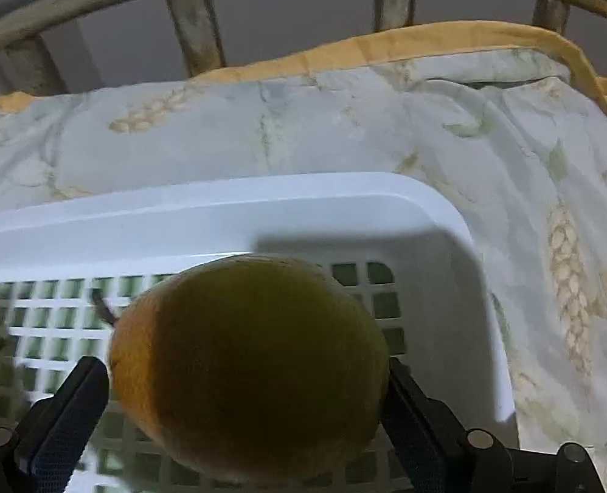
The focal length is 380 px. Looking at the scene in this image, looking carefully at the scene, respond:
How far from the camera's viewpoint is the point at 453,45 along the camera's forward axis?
8.72 inches

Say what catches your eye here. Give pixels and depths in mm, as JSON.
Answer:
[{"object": "russet-blushed pear", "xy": [249, 371], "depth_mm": 71}]

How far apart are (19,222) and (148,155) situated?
7.9 cm

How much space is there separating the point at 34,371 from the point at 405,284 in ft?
0.55

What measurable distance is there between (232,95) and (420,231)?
0.473 ft

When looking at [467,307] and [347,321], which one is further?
[467,307]

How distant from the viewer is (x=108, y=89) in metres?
0.22

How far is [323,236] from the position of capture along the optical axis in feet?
0.52

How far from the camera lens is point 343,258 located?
0.16 meters

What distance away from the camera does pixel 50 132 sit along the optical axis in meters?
0.19

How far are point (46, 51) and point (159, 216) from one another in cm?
20.9

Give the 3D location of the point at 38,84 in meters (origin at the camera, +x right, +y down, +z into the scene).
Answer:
(-0.209, -0.138, 0.228)

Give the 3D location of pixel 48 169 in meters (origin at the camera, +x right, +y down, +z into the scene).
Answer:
(-0.146, -0.047, 0.177)

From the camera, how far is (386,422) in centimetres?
9.4

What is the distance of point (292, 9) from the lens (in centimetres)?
22.3

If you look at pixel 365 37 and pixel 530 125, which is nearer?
pixel 530 125

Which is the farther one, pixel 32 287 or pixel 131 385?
pixel 32 287

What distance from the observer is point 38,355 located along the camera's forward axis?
13.3 centimetres
